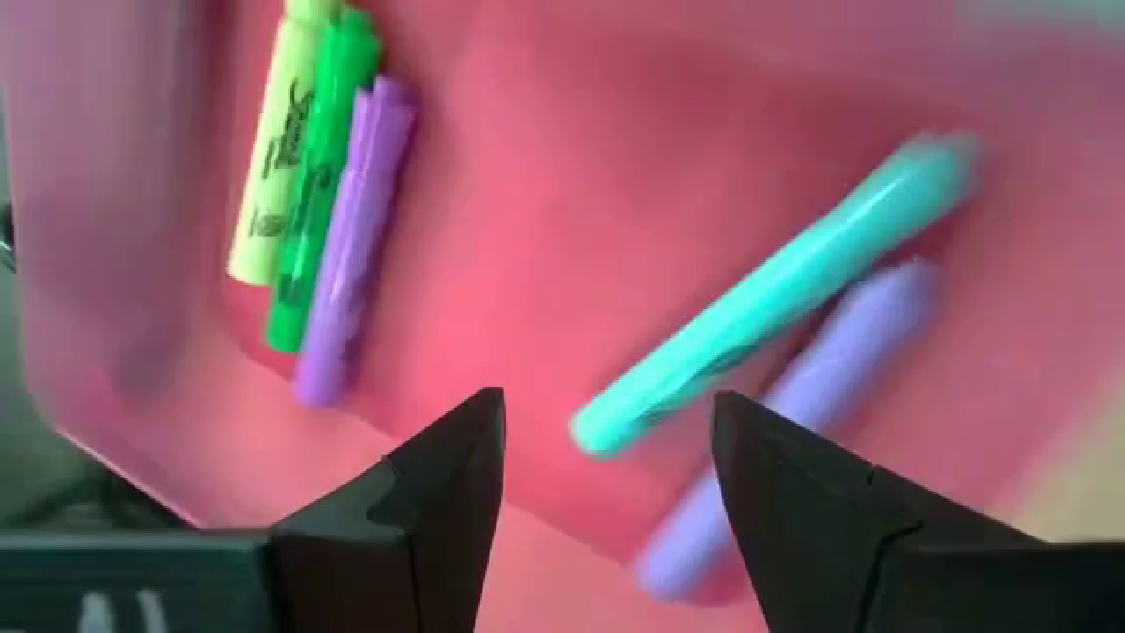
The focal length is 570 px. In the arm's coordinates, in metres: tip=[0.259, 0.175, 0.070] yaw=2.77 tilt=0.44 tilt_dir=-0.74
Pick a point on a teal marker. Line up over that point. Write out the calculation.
Teal marker: pixel (772, 289)
Where the gripper would land: (683, 355)
Error right in the picture ~ 0.022 m
Error up in the picture ~ 0.019 m
Picture right, in the arm's axes = (cos(yaw), sin(yaw)) = (cos(2.77), sin(2.77)) = (-0.932, 0.363)
Picture up, in the arm's axes = (-sin(yaw), cos(yaw)) = (-0.363, -0.932)
Move = error right * picture right + error up * picture up = 0.022 * (-0.932, 0.363) + 0.019 * (-0.363, -0.932) = (-0.027, -0.010) m
New position = tip + move = (0.259, 0.175) + (-0.027, -0.010) = (0.232, 0.165) m
Length of the move = sqrt((-0.027)**2 + (-0.010)**2) = 0.029 m
Lined up to begin with (within 0.02 m)? 0.029 >= 0.02, so no
